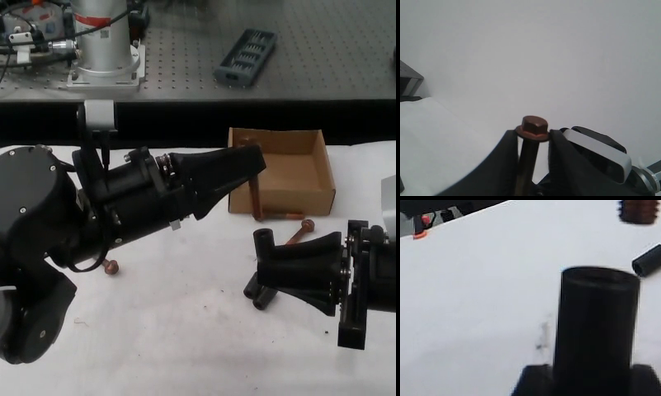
(1) Guess how far the sleeve @ (595, 339) is from the lens. Report lengths in inches. Number only.
Solution: 4.1
(2) Estimate the distance from the camera to the point at (492, 217). Report lengths in inches. Number only.
Solution: 26.1
(3) Next: depth of the point at (575, 240) minus depth of the point at (594, 375). Report lengths in inches. Number only.
Solution: 17.3
(4) Determine the distance from the point at (492, 217) to the sleeve @ (595, 339). Report lengths in inches. Number only.
Solution: 22.6
(5) Measure the point at (476, 311) to the point at (437, 282), straight line. Report lengths in inches. Number only.
Solution: 3.6
(6) Tell me the distance from the viewpoint to the point at (638, 378). Report lengths in inches. Number only.
Solution: 4.2
(7) What's the distance from my viewpoint to the point at (437, 282) in inches? Number only.
Solution: 21.8
